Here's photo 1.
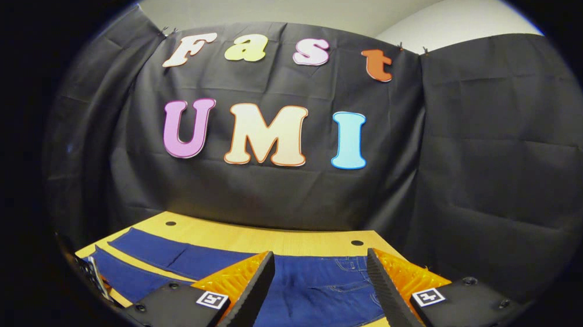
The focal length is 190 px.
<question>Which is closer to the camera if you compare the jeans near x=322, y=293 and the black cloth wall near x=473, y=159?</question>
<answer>jeans</answer>
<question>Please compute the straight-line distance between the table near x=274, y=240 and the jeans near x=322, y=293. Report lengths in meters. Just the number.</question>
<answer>0.349</answer>
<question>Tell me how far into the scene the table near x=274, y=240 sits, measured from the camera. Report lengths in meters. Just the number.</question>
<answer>0.675</answer>
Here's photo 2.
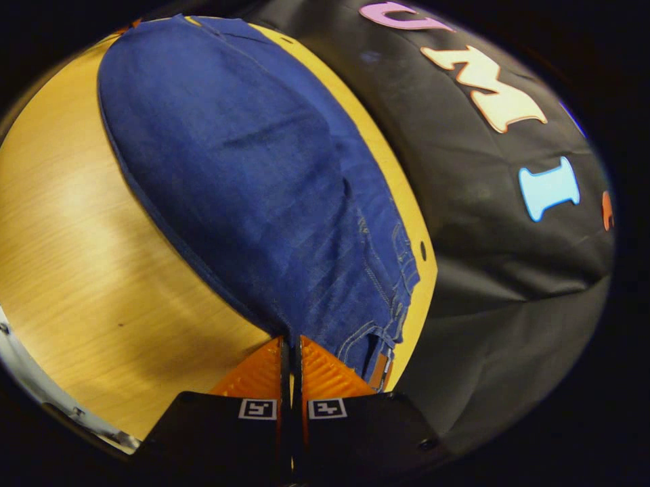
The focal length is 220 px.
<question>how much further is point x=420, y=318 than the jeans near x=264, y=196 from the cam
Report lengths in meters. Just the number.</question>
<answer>0.261</answer>
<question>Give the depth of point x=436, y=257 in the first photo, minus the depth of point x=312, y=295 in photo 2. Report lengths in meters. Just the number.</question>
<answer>0.447</answer>
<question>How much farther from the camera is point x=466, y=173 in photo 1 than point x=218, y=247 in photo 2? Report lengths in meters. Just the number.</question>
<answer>0.436</answer>
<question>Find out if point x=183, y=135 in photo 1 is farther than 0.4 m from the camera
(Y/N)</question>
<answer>Y</answer>
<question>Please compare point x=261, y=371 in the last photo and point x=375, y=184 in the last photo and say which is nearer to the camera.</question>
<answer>point x=261, y=371 in the last photo</answer>
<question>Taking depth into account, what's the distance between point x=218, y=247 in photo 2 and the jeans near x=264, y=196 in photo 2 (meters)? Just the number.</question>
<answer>0.055</answer>
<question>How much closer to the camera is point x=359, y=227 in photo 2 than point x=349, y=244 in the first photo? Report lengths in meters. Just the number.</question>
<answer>0.423</answer>
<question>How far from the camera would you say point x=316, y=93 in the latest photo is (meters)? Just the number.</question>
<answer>0.254</answer>
